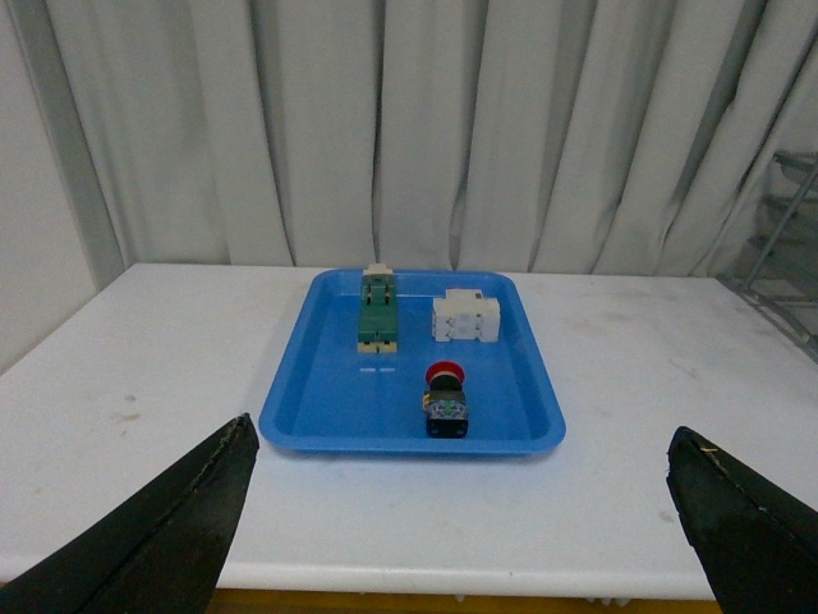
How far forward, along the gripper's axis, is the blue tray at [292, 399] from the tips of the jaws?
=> 11.8 inches.
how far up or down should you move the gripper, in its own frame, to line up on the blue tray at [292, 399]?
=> 9.5 inches down.
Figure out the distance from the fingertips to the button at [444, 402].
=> 14.1 inches.
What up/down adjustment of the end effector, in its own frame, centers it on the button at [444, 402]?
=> 8.9 inches down.
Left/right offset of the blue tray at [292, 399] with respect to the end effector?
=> 4.6 inches to the left.
